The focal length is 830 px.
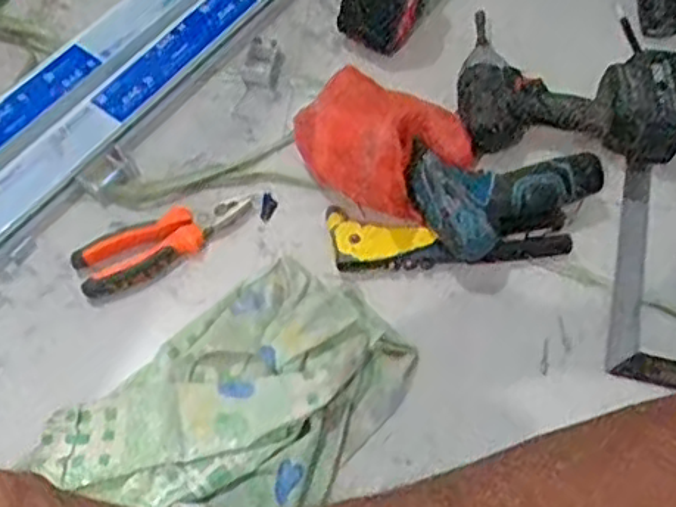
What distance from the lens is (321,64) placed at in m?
1.008

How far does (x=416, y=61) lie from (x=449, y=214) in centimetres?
23.5

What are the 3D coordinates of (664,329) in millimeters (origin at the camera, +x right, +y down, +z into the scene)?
(328, 76, 828)

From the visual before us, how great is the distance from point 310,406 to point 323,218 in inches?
8.67

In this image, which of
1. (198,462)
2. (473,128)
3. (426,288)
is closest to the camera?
(198,462)

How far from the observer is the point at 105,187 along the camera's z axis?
0.898 metres

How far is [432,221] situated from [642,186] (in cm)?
23.6

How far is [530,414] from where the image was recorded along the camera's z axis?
2.629 ft

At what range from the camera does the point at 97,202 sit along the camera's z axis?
918mm

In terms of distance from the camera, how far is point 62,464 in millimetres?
743

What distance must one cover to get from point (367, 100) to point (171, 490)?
431 millimetres

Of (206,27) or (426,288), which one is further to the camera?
(206,27)

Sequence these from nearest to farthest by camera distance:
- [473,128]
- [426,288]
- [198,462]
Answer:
[198,462] < [426,288] < [473,128]

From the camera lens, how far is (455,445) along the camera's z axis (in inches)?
30.95

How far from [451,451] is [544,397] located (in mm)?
108

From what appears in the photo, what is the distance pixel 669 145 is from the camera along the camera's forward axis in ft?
2.850

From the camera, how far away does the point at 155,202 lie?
3.089 feet

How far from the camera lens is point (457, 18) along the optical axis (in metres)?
0.985

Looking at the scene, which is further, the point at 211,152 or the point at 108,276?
the point at 211,152

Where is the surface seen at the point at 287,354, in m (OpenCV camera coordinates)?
(-0.048, 0.097, 0.797)

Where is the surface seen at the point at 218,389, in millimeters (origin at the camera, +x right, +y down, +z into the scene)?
(-116, 132, 804)

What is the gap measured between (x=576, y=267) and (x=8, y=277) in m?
0.595

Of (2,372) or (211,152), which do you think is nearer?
(2,372)
